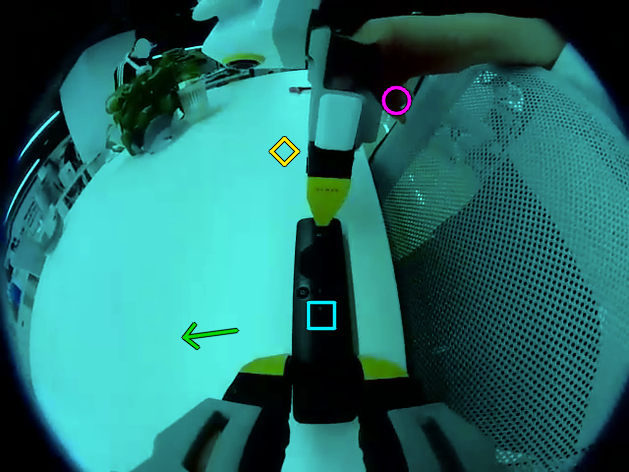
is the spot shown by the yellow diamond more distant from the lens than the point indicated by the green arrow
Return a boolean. true
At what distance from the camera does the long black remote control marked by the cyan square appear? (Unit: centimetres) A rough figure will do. 12
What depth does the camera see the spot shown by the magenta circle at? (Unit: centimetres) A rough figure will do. 11
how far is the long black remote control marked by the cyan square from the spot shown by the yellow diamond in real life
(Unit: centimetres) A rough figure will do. 24
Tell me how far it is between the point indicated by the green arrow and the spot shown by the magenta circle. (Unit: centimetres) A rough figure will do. 24
